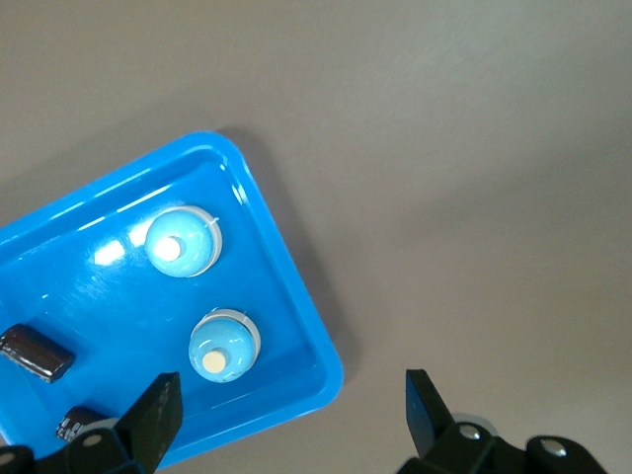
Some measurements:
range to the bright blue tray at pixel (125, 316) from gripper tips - 272 mm
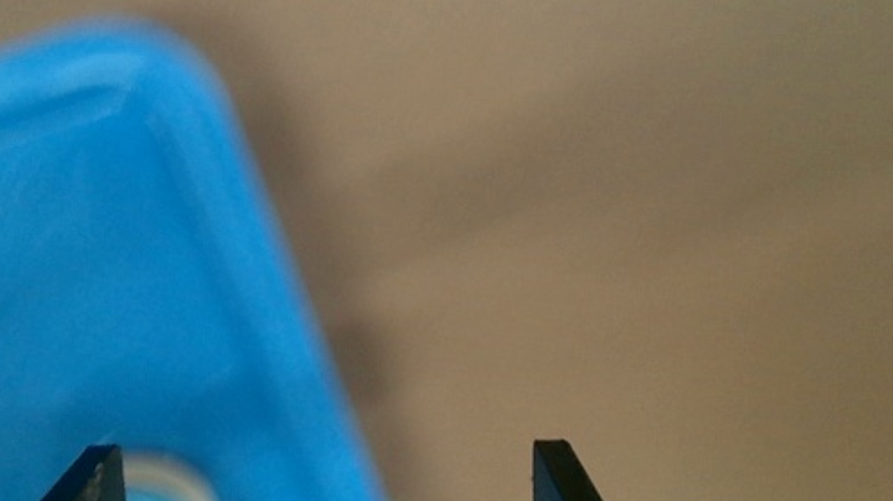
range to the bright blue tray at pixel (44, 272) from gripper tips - 135 mm
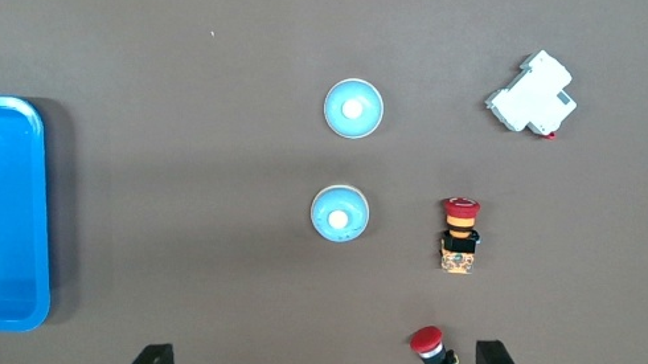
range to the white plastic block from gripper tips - 420 mm
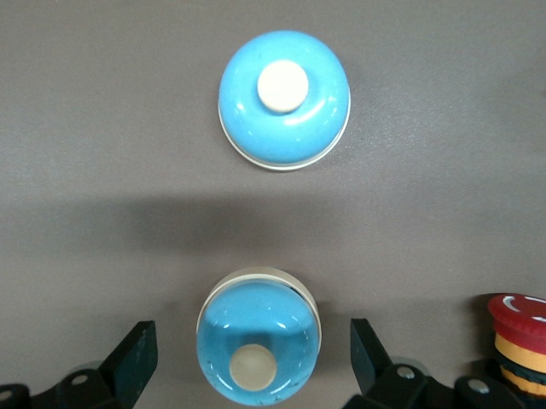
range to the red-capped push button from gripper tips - 122 mm
